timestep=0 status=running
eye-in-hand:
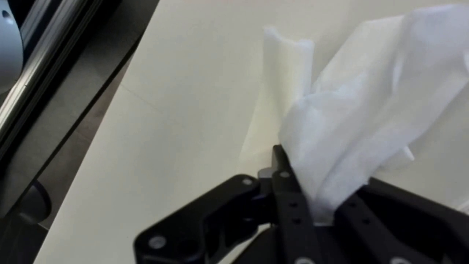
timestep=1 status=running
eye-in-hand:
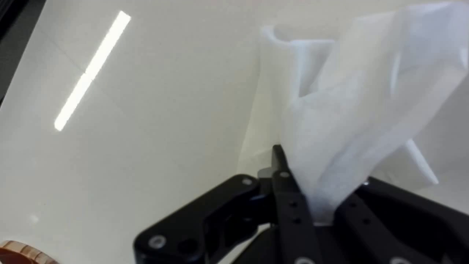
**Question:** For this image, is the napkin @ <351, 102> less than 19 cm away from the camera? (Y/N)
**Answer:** Y.

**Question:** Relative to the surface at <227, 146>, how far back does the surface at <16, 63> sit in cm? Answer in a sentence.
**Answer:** The surface at <16, 63> is more remote from the camera than the surface at <227, 146> by 3.9 cm.

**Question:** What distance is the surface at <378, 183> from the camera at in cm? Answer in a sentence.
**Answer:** The surface at <378, 183> has a depth from the camera of 12.0 cm.

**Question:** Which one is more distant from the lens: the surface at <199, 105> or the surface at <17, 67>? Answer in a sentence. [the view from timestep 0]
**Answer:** Of the two, the surface at <199, 105> and the surface at <17, 67>, the farther is the surface at <17, 67>.

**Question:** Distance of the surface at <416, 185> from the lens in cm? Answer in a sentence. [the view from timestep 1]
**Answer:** From the lens, the surface at <416, 185> is about 16.5 cm away.

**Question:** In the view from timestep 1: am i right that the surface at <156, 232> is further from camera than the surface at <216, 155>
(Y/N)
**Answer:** N.

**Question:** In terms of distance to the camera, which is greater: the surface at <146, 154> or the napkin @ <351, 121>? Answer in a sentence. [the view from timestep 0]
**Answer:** Comparing the napkin @ <351, 121> and the surface at <146, 154>, the more distant object is the surface at <146, 154>.

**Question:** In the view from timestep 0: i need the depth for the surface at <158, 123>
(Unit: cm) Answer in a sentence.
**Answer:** The image puts the surface at <158, 123> at a depth of 24.0 cm.

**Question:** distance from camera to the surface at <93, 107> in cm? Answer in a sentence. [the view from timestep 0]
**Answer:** The surface at <93, 107> lies at roughly 37.2 cm from the camera.

